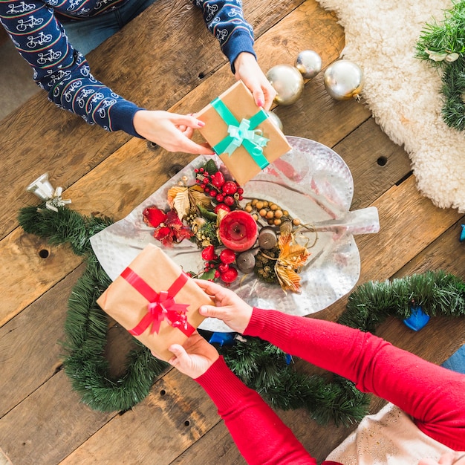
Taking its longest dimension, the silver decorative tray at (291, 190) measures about 59.0 centimetres.
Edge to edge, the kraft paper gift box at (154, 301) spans 15.9 centimetres.
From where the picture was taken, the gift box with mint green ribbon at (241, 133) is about 114.9 centimetres away.
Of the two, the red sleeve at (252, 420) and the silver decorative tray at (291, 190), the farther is the silver decorative tray.
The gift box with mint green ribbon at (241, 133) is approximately 11.3 centimetres in width.
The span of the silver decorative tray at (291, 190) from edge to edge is 35.6 centimetres.
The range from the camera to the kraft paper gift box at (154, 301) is 112.1 centimetres.
